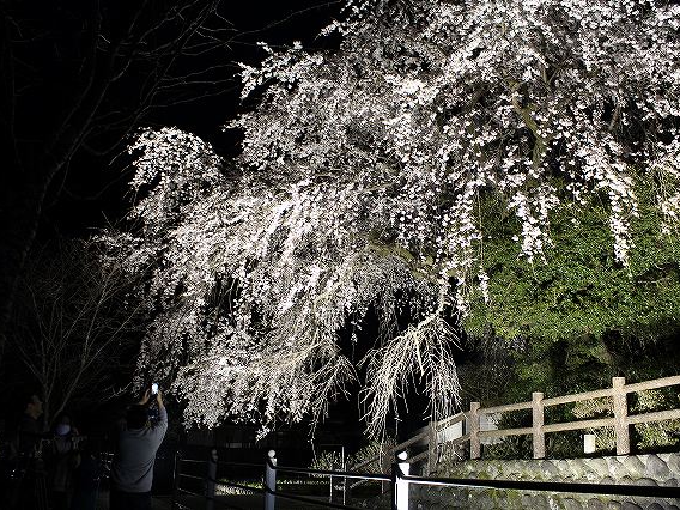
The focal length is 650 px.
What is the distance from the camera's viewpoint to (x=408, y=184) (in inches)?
393

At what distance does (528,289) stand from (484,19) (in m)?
3.97

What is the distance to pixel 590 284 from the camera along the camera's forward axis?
31.3 feet

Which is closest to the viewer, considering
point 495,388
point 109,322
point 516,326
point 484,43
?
point 484,43

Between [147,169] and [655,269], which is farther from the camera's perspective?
[147,169]

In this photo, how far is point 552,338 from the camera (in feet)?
33.9

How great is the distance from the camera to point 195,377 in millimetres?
11280

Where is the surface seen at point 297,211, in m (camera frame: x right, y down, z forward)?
(-0.63, -0.65, 9.67)

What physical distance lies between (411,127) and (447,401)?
4114mm

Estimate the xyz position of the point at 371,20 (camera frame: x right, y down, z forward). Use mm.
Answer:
(518, -3823, 10642)

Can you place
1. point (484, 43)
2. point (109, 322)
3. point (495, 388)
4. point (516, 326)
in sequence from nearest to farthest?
point (484, 43)
point (516, 326)
point (495, 388)
point (109, 322)

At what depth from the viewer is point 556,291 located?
9.61 meters

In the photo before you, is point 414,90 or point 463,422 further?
point 463,422

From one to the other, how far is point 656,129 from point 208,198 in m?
7.19

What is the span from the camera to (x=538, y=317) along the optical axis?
32.2 ft

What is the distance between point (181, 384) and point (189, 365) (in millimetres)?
506

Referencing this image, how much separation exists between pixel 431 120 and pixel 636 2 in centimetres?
334

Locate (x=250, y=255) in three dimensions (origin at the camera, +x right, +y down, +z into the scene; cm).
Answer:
(-144, 1, 1054)

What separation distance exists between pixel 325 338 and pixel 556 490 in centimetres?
834

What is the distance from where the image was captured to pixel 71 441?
285 inches

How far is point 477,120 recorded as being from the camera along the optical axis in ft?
33.0

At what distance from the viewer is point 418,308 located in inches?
498

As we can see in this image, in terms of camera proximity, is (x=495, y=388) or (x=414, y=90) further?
(x=495, y=388)
